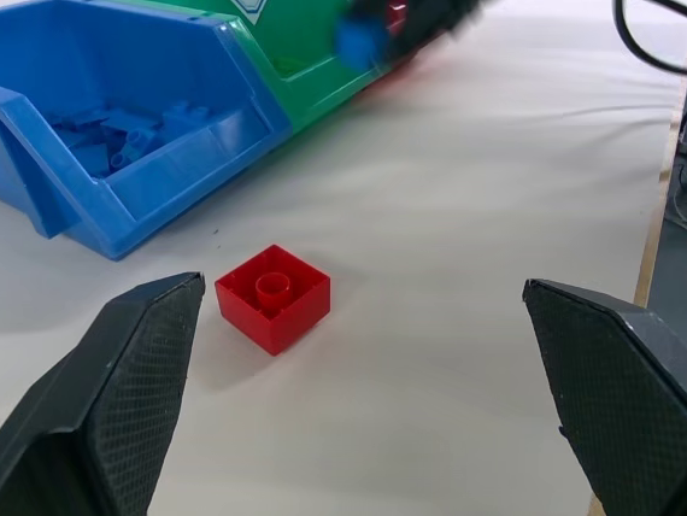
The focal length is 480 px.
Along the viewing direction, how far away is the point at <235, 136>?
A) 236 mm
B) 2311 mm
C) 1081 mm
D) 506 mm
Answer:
A)
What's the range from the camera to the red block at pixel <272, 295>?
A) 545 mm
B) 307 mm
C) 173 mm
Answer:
C)
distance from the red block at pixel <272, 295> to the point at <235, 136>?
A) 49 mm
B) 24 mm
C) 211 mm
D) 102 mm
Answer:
D)
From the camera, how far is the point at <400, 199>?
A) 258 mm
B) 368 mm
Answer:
A)
